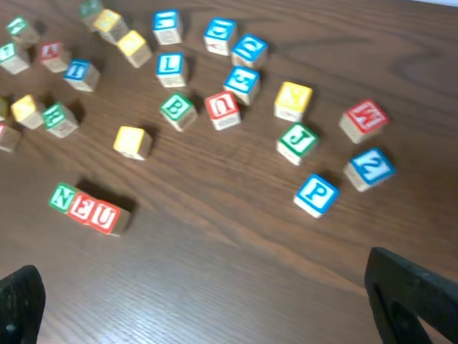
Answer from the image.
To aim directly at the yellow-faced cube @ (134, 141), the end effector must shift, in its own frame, down.
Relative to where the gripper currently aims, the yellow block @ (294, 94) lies 0.106m to the right and 0.003m up.
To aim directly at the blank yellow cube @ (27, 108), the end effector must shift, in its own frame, down.
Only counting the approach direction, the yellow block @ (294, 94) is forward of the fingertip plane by 0.275m.
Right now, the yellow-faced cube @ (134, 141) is 0.294m from the gripper tips.
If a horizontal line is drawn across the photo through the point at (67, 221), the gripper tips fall below it.
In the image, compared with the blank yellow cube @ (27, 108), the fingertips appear lower.
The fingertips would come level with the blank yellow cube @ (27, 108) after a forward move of 0.345m.
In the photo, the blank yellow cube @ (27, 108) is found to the left of the gripper.
